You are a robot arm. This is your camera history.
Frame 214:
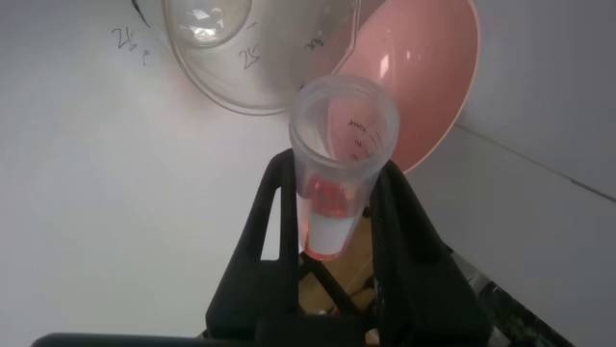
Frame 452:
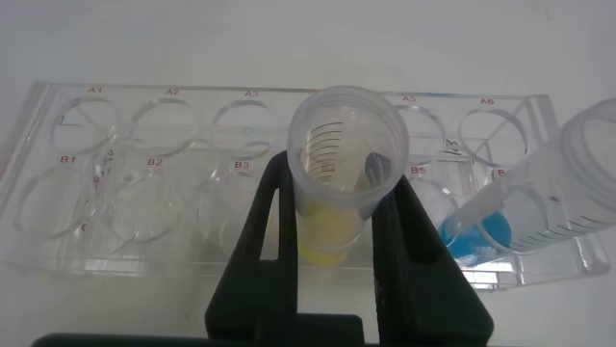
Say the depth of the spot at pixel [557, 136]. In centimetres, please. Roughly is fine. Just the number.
9
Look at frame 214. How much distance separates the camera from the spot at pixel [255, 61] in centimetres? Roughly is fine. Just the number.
23
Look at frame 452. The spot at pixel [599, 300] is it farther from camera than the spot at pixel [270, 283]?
yes
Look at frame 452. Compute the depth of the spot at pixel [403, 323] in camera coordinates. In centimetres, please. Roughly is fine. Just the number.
7
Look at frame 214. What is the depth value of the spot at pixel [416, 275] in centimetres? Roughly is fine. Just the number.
8
